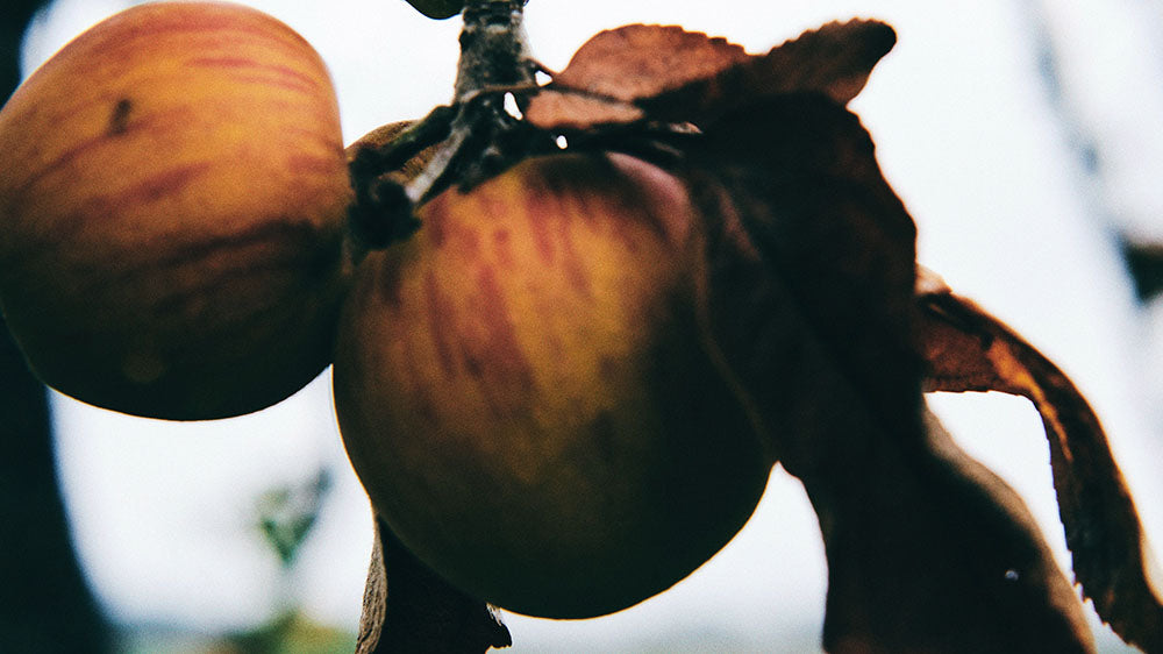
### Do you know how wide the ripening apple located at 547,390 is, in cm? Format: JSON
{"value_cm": 6.7}

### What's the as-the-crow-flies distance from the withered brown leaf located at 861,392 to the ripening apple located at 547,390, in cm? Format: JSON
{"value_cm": 4.5}

